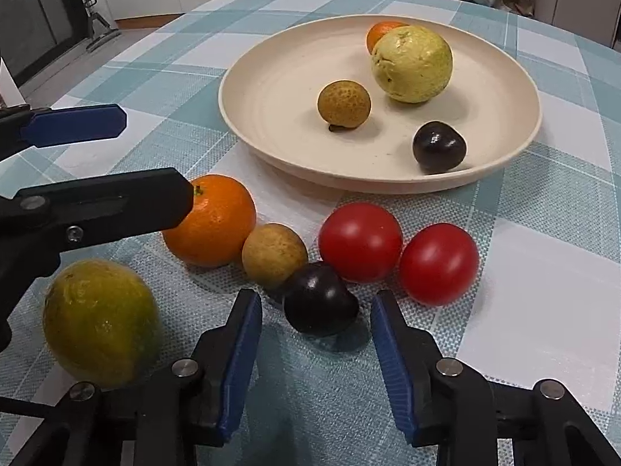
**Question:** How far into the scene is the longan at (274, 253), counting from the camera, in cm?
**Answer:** Around 12.6cm.

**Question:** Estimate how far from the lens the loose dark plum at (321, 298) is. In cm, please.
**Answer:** About 11.2cm from the camera.

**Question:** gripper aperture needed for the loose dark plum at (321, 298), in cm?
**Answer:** Around 2.3cm across.

